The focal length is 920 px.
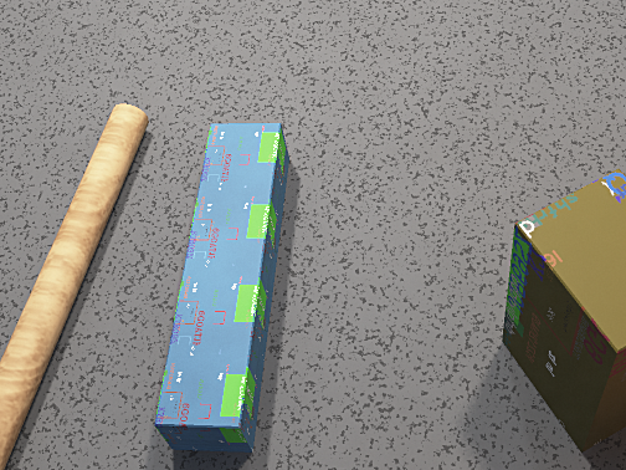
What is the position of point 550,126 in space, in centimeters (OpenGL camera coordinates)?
(15.4, 7.1, -59.3)

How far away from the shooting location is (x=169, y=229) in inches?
23.12

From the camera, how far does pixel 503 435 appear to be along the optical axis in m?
0.491

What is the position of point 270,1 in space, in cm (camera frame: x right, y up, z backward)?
(-3.2, 17.3, -68.4)

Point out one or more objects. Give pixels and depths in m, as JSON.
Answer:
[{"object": "hammer", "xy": [16, 371], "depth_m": 0.520}, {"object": "box", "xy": [605, 307], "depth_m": 0.386}]

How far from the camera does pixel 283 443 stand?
1.654ft

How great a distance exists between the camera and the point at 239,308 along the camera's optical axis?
0.507 metres

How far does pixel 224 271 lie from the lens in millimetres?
521

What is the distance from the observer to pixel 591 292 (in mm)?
390

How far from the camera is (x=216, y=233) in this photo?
0.535 metres

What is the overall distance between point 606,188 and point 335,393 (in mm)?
190

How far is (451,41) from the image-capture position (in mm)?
642

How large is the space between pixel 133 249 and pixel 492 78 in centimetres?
26.3
